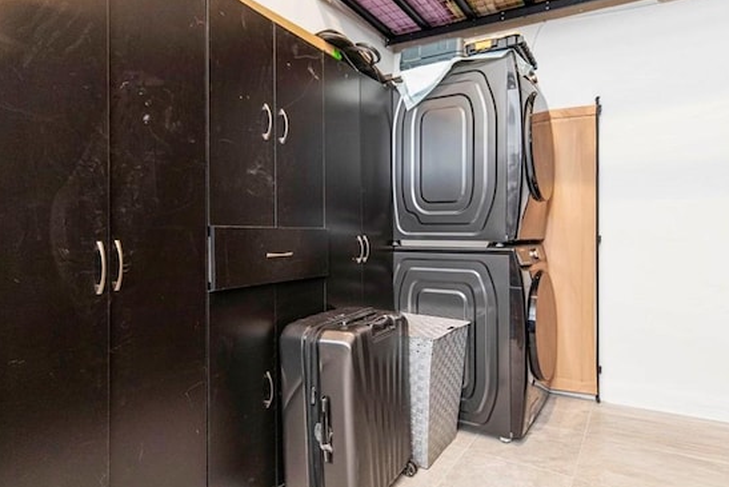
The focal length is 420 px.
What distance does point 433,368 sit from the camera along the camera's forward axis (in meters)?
2.07

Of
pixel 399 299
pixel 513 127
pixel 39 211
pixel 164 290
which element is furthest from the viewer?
pixel 399 299

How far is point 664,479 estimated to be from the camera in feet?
6.33

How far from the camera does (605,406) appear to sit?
2840 mm

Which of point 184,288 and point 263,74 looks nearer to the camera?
point 184,288

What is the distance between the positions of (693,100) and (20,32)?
339 centimetres

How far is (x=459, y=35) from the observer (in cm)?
343

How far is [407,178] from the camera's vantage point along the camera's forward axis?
8.78 ft

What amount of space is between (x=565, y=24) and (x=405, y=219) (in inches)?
75.6

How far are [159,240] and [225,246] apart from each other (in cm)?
24

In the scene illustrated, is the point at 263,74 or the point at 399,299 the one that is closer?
the point at 263,74

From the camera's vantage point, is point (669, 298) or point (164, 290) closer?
point (164, 290)

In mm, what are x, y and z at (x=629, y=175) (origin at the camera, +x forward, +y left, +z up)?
(2851, -1849, 471)

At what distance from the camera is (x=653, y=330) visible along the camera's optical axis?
2.77 m

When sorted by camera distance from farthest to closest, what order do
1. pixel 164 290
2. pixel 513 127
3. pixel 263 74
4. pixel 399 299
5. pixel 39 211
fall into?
pixel 399 299, pixel 513 127, pixel 263 74, pixel 164 290, pixel 39 211

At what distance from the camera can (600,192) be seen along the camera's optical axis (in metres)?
2.95

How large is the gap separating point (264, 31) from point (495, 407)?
7.25ft

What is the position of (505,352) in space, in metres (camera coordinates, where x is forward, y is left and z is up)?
(2.29, -0.80, -0.62)

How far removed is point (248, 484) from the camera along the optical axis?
162cm

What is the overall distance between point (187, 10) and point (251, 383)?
135 centimetres

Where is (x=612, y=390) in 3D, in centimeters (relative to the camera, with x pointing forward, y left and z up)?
(289, -178, -105)

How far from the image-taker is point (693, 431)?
242 centimetres

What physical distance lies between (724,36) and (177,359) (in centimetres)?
354
